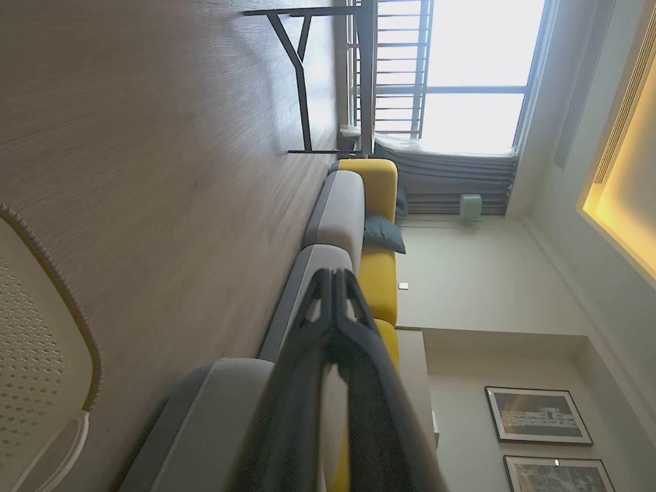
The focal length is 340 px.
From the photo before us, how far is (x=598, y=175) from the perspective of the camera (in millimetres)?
2582

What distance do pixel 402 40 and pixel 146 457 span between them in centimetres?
376.5

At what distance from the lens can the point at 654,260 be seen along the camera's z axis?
212.3 cm

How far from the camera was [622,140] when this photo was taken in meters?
2.420

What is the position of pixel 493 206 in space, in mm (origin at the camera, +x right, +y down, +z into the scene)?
(1890, -462, 3738)

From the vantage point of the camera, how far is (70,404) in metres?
0.413

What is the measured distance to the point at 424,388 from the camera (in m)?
2.120

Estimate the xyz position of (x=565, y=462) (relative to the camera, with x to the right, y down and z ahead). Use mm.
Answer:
(1432, 1317, 1937)

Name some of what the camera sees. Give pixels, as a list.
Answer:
- dark-legged table (318, 76)

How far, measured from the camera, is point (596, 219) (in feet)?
8.604

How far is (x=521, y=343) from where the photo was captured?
2493 millimetres

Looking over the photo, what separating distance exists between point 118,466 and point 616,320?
119.71 inches

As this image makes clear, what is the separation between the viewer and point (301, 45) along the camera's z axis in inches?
62.34

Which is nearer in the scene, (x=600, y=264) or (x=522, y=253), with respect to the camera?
(x=600, y=264)

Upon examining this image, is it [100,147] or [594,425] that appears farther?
[594,425]

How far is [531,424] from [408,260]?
1596 millimetres

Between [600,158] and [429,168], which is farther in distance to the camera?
[429,168]

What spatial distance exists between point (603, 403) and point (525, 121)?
2.623 meters
